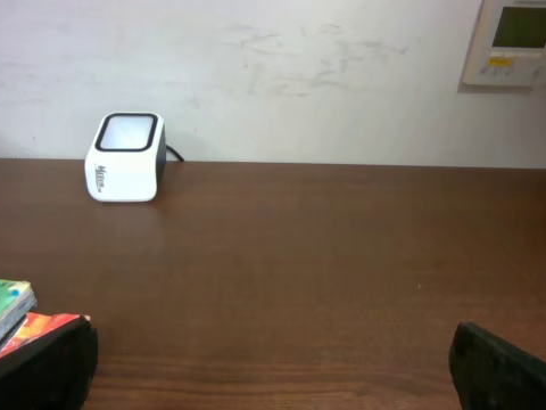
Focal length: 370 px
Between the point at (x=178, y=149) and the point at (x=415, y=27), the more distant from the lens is the point at (x=178, y=149).
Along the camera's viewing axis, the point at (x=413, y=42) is 538 millimeters out.
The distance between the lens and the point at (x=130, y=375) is 270 millimeters.
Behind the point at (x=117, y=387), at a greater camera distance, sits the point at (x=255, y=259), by 136 millimeters.
